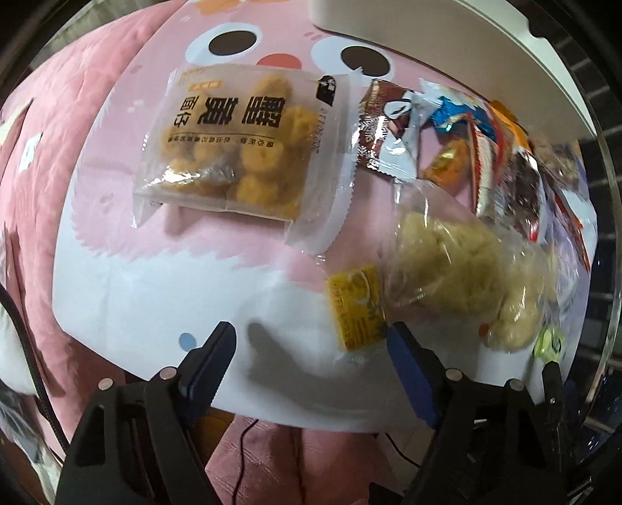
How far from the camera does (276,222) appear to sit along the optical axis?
5.41 inches

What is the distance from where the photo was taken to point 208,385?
0.243 feet

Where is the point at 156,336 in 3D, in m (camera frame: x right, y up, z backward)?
(-0.102, -0.049, -0.132)

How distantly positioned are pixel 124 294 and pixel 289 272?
11.9 centimetres

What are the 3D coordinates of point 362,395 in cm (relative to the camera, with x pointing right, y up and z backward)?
(3.6, -8.9, -14.2)

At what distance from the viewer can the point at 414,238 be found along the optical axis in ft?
0.385

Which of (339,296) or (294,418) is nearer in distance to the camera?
(339,296)

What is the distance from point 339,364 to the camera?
14.1 cm

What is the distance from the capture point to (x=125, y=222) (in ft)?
0.424

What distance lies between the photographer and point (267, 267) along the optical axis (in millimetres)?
137

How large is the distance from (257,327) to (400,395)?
0.111 m

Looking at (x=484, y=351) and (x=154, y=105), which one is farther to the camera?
(x=484, y=351)

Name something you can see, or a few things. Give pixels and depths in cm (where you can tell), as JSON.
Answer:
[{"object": "small yellow packet", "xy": [356, 306], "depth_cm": 12.1}, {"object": "pink quilt", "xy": [58, 116]}, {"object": "cartoon-print table", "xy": [163, 295], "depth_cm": 13.2}]

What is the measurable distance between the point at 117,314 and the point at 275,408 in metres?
0.131

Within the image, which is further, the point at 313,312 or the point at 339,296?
the point at 313,312

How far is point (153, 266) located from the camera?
0.132 metres

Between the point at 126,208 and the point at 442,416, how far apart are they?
0.203 meters

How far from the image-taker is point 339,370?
0.462ft
